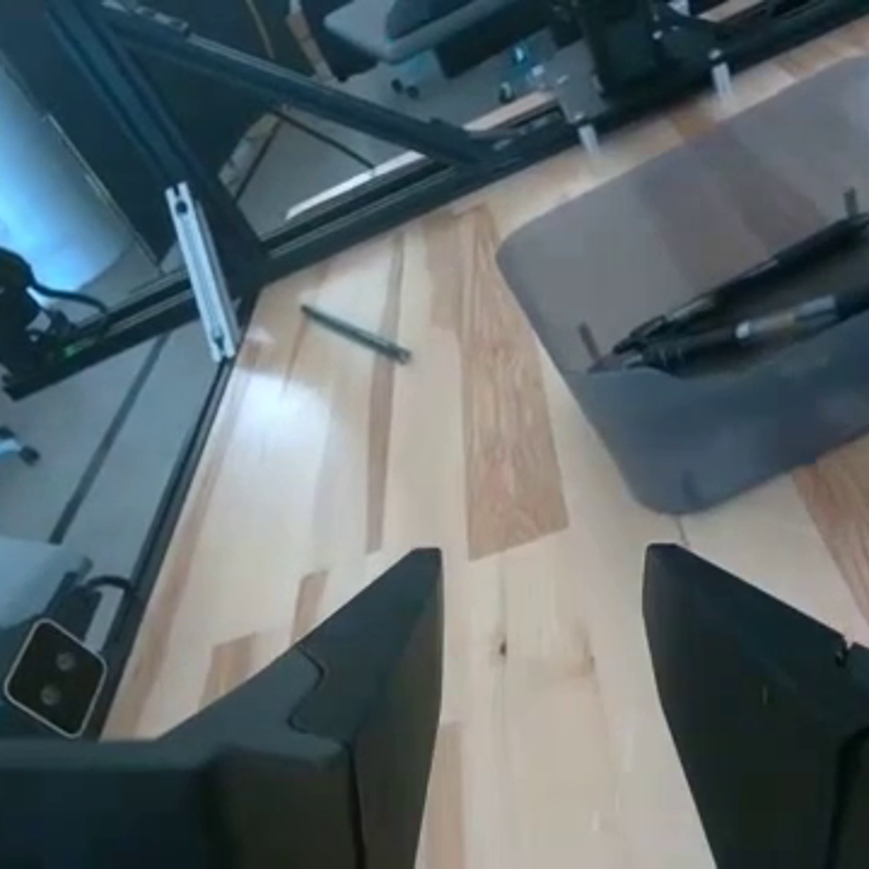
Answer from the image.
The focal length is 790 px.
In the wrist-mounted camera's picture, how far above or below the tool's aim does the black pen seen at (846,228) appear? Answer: Up: 17 millimetres
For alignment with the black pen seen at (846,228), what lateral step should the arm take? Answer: Right: 174 millimetres
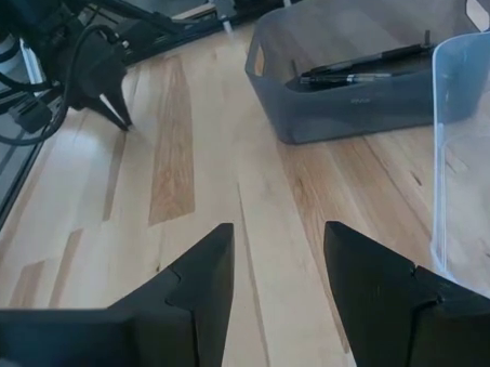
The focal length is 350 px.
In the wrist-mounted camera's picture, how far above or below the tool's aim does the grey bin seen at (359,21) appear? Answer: Up: 78 millimetres
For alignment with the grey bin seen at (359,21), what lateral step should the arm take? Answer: Right: 118 millimetres
